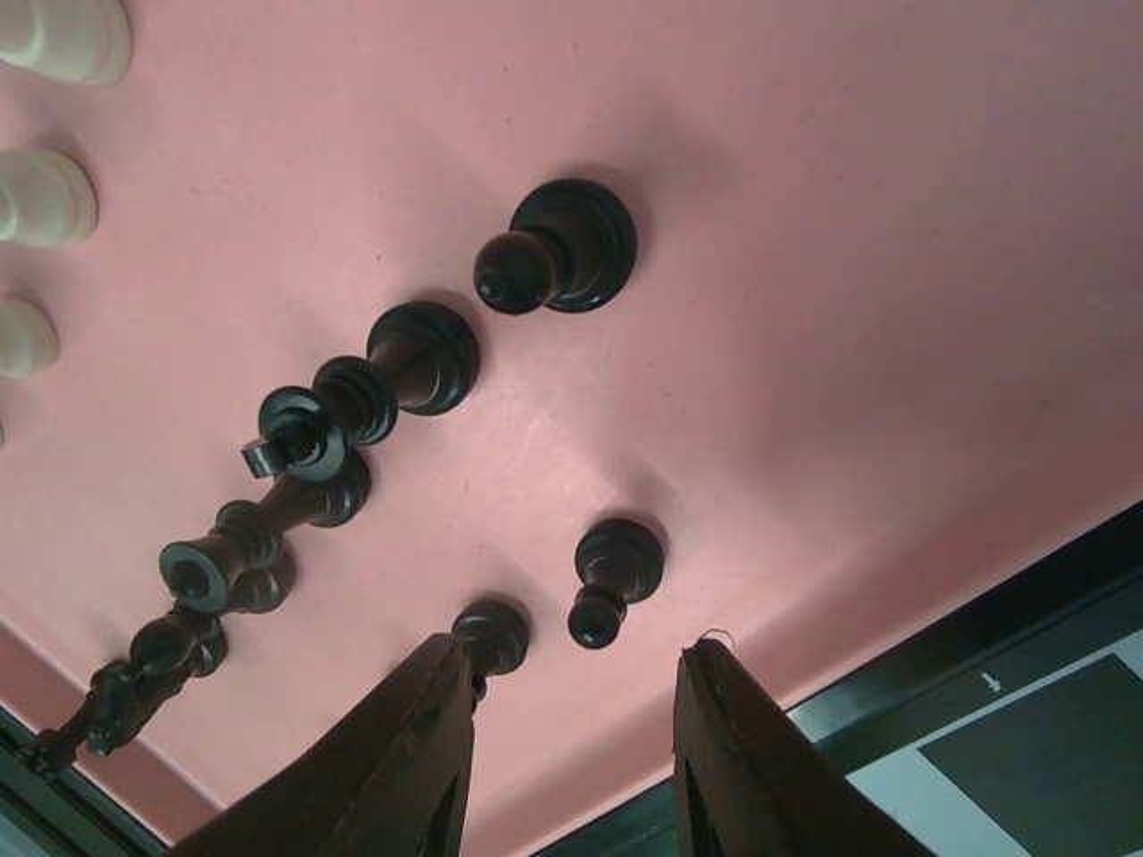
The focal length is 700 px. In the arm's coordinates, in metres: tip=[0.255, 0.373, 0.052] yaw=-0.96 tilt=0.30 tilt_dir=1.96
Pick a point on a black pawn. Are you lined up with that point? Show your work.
Black pawn: pixel (606, 577)
Spot straight below the gripper: (613, 598)
Gap right in the picture ≈ -0.003 m
Gap up in the picture ≈ 0.000 m
Picture right, in the arm's axes = (cos(yaw), sin(yaw)) = (cos(-0.96), sin(-0.96)) = (0.574, -0.819)
Picture up, in the arm's axes = (-sin(yaw), cos(yaw)) = (0.819, 0.574)
Move = gap right · picture right + gap up · picture up = -0.003 · (0.574, -0.819) + 0.000 · (0.819, 0.574) = (-0.002, 0.002) m
Target = tip + move = (0.255, 0.373) + (-0.002, 0.002) = (0.253, 0.375) m
Distance to move = √((-0.002)² + 0.002²) = 0.003 m
Lined up (within 0.02 m)? 0.003 < 0.02, so yes
